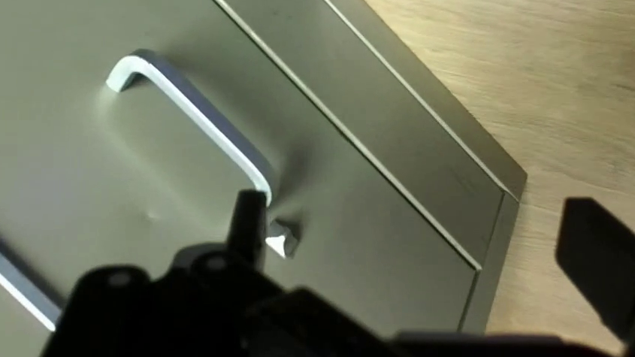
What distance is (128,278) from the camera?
0.108m

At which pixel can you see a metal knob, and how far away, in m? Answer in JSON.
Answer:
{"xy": [280, 240], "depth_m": 0.269}

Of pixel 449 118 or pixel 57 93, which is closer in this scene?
pixel 57 93

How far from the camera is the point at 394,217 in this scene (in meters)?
0.337

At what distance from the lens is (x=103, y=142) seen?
24.6 centimetres

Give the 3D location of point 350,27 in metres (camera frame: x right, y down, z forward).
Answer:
(0.024, -0.112, 0.407)

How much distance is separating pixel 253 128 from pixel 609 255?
0.669 ft

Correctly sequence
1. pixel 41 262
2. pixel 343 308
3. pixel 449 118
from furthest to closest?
pixel 449 118 > pixel 343 308 > pixel 41 262

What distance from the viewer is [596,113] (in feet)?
1.315

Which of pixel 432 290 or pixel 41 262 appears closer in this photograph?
pixel 41 262

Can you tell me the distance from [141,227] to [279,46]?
0.164m

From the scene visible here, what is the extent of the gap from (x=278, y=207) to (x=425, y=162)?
0.449 feet

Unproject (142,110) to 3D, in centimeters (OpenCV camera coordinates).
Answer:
(-8.6, -3.3, 26.6)

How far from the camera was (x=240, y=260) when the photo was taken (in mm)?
118

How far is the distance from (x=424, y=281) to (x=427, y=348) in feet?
0.780

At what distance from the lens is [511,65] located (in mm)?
409

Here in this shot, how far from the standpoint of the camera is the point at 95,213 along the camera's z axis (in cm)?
22.8

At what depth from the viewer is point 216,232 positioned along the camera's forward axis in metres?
0.257
